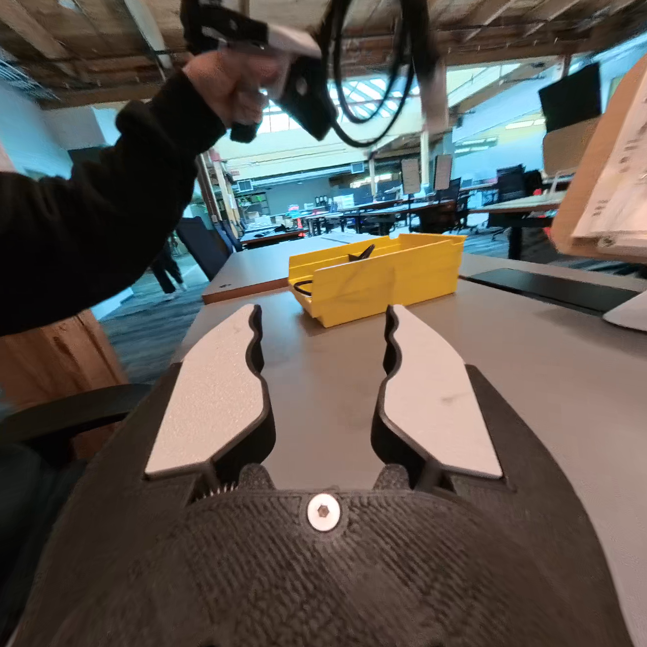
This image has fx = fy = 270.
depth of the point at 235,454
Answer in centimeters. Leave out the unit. 6.6
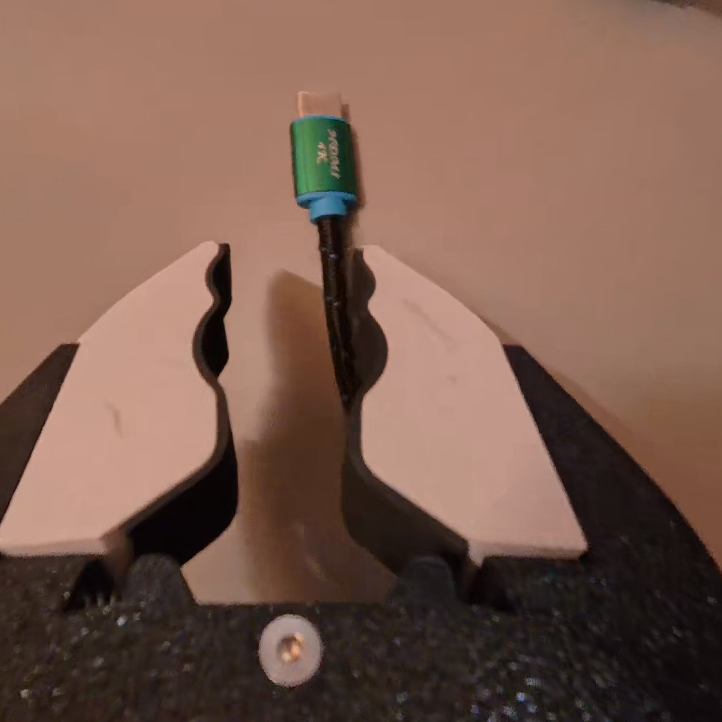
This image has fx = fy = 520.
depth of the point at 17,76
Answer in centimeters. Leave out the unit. 18.5
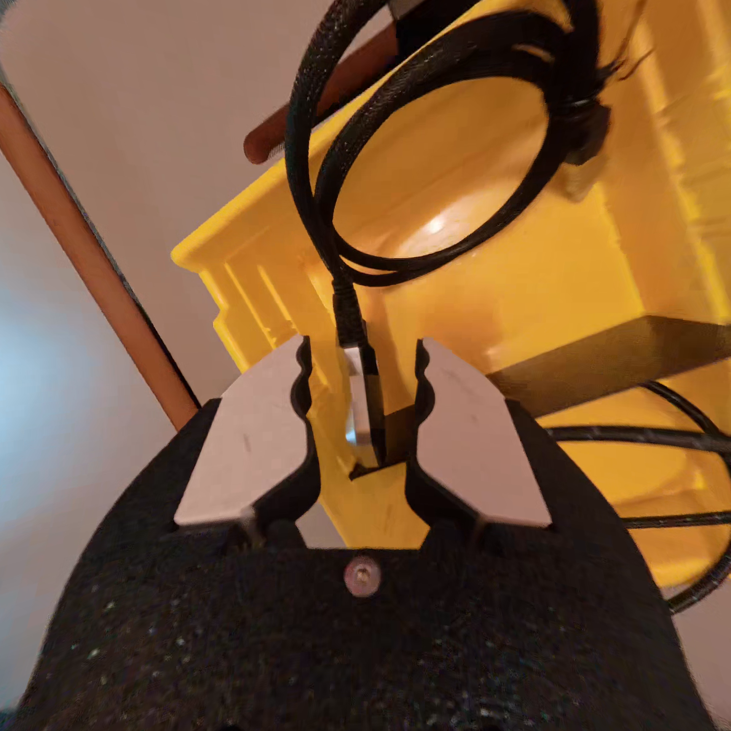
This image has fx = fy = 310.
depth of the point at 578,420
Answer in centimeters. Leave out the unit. 21.4
